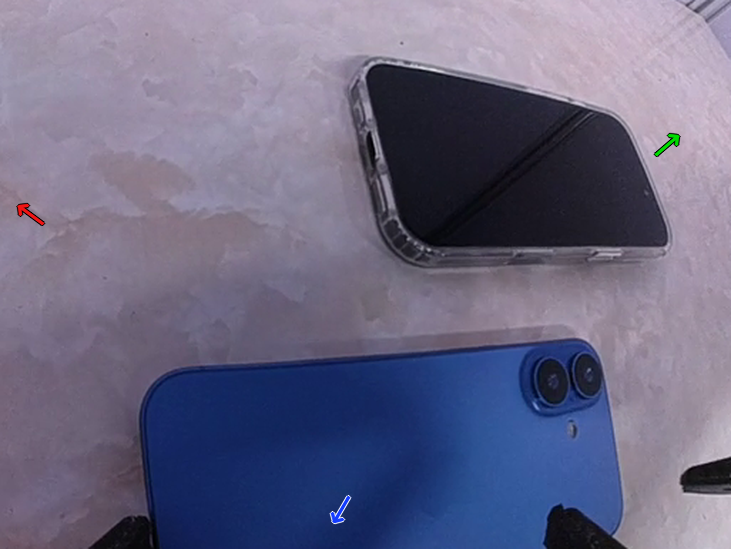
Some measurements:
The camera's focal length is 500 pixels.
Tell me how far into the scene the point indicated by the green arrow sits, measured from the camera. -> about 0.282 meters
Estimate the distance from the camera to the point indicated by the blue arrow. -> about 0.107 meters
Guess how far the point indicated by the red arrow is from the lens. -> about 0.106 meters
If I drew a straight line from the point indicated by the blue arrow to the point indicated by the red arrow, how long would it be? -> about 0.110 meters
